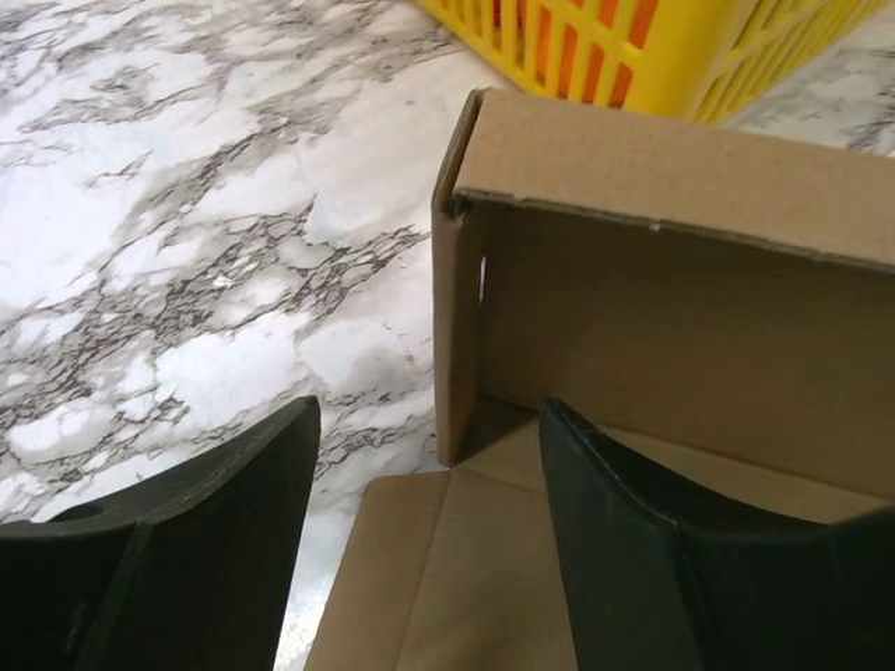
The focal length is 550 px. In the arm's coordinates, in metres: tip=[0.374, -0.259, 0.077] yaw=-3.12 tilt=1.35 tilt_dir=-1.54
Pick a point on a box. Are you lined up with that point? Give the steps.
Box: at (678, 278)
Going straight down, the gripper lands at: (434, 443)
Gap right in the picture: about 0.063 m
Gap up in the picture: about 0.023 m
Picture right, in the arm's axes = (cos(yaw), sin(yaw)) = (cos(-3.12), sin(-3.12)) = (-1.000, -0.022)
Picture up, in the arm's axes = (-sin(yaw), cos(yaw)) = (0.022, -1.000)
Move = gap right * picture right + gap up * picture up = 0.063 * (-1.000, -0.022) + 0.023 * (0.022, -1.000) = (-0.062, -0.024) m
Goal = tip + move = (0.374, -0.259) + (-0.062, -0.024) = (0.312, -0.283) m
Length of the move = sqrt((-0.062)^2 + (-0.024)^2) = 0.066 m
Lined up (within 0.02 m)? 0.066 >= 0.02, so no
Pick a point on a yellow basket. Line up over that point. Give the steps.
Yellow basket: at (691, 59)
Going straight down, the gripper lands at: (434, 443)
Gap right in the picture: about 0.085 m
Gap up in the picture: about 0.111 m
Picture right, in the arm's axes = (cos(yaw), sin(yaw)) = (cos(-3.12), sin(-3.12)) = (-1.000, -0.022)
Picture up, in the arm's axes = (-sin(yaw), cos(yaw)) = (0.022, -1.000)
Move = gap right * picture right + gap up * picture up = 0.085 * (-1.000, -0.022) + 0.111 * (0.022, -1.000) = (-0.083, -0.113) m
Goal = tip + move = (0.374, -0.259) + (-0.083, -0.113) = (0.291, -0.372) m
Length of the move = sqrt((-0.083)^2 + (-0.113)^2) = 0.140 m
Already lined up (within 0.02 m)? 0.140 >= 0.02, so no
